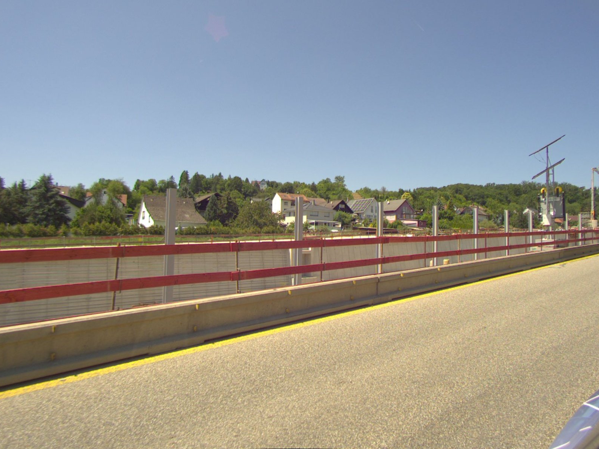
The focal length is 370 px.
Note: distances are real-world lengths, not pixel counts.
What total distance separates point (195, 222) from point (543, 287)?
6250 cm

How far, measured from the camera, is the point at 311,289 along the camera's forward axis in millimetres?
41135

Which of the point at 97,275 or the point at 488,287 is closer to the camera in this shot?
the point at 488,287

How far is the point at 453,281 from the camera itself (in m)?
8.97

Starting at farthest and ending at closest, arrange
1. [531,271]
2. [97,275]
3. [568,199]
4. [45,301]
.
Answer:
[97,275] > [45,301] > [568,199] > [531,271]

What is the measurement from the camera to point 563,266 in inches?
494

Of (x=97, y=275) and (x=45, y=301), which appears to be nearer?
(x=45, y=301)

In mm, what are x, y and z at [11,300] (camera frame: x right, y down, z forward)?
(-19492, 4917, 24998)

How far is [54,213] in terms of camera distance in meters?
61.1

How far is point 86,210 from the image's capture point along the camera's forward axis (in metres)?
61.0

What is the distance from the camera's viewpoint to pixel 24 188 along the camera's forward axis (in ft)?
207

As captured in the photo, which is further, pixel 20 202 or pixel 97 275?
pixel 20 202

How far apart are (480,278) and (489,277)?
0.77 metres

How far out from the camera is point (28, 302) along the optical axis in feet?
83.8

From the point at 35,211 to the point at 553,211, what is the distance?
68162mm

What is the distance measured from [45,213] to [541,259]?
6791 cm

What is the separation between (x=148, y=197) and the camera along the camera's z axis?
70.4 m

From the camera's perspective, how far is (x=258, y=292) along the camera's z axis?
37.1 meters

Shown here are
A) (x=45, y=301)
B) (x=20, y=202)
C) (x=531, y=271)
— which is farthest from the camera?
(x=20, y=202)

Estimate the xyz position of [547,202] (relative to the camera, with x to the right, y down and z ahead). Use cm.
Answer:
(1490, -127, 2244)

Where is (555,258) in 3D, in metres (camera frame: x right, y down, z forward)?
(9.83, 1.27, 14.36)

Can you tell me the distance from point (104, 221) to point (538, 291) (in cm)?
6413

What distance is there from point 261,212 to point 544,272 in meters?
67.0
